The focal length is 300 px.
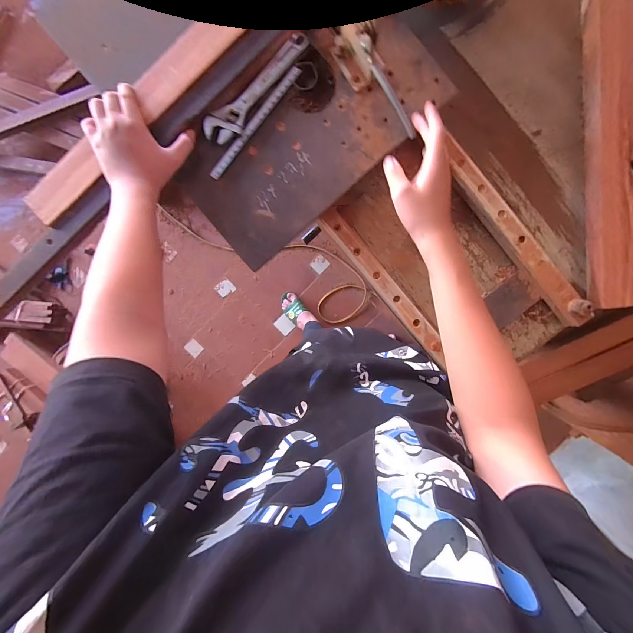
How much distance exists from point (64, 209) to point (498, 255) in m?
0.69

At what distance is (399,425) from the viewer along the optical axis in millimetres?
254

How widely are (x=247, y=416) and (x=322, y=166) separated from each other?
1.223 feet

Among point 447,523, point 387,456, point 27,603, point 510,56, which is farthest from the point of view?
point 510,56

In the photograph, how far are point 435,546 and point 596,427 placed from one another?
3.672 feet

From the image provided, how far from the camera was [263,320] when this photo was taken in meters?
1.32

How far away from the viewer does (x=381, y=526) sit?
192 millimetres

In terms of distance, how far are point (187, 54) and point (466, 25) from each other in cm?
43.7

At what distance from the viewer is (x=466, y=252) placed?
499 mm

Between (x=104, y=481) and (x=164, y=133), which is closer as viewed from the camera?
(x=104, y=481)

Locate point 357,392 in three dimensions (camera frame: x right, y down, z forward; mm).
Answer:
(46, 84, 330)

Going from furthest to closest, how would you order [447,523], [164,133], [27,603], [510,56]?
[510,56], [164,133], [447,523], [27,603]

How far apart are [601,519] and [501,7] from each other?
1570 mm

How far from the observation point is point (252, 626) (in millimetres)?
144

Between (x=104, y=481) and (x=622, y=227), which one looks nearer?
(x=104, y=481)

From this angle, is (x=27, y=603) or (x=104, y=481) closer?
(x=27, y=603)

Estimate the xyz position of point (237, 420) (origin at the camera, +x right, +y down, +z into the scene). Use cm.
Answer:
(-6.8, 9.0, 25.5)

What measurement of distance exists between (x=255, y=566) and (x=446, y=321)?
0.30 meters

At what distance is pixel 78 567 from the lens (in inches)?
5.87

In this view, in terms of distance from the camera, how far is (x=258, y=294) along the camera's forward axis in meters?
1.31

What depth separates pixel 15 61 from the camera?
1.33 metres

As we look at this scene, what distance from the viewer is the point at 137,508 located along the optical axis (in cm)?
17.8

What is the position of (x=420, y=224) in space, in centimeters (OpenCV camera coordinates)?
(12.3, -11.0, 35.3)
